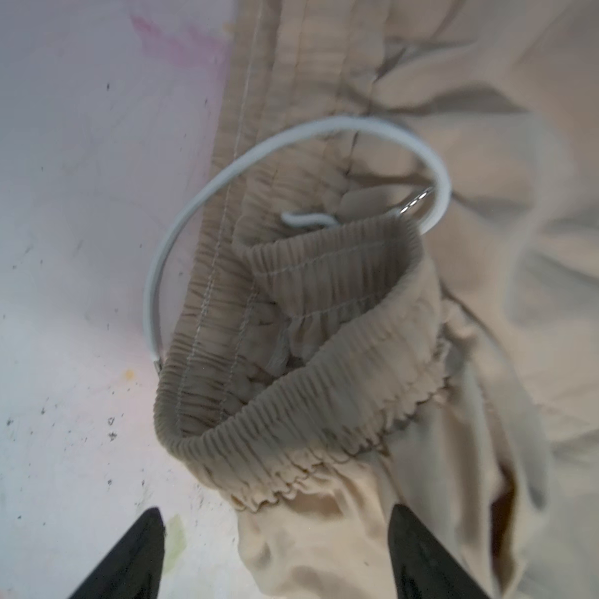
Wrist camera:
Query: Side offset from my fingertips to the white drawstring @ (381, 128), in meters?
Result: right: 0.047
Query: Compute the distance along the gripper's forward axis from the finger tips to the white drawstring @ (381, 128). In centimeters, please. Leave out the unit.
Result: 9.9
